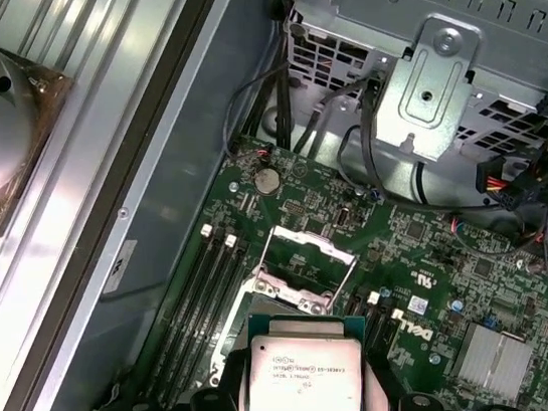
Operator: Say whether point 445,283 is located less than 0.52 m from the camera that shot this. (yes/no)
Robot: yes
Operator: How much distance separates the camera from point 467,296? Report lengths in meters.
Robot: 0.308
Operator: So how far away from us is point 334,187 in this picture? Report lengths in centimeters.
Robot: 32.0
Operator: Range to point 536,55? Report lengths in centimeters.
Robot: 24.1
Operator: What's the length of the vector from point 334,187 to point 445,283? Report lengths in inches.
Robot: 4.5
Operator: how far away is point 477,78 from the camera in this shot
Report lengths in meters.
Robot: 0.244
